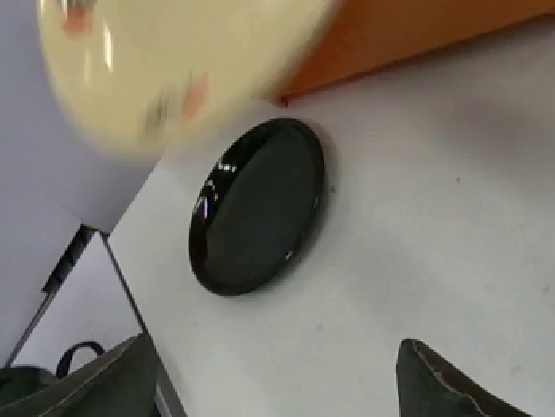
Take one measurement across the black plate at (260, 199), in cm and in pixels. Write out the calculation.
True size ≈ 14.8 cm
Opposite edges: (215, 293), (300, 122)
Apparent size = √((300 - 215)² + (293 - 122)²) = 191 px
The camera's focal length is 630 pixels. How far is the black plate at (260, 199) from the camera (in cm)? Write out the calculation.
Distance from the camera = focal length · true size / apparent size = 630 · 14.8 / 191 = 48.8 cm
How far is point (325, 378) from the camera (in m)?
0.406
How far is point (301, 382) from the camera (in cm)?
41.9
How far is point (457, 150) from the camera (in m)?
0.390
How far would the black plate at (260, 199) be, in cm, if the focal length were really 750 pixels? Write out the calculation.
Distance from the camera = focal length · true size / apparent size = 750 · 14.8 / 191 = 58.1 cm
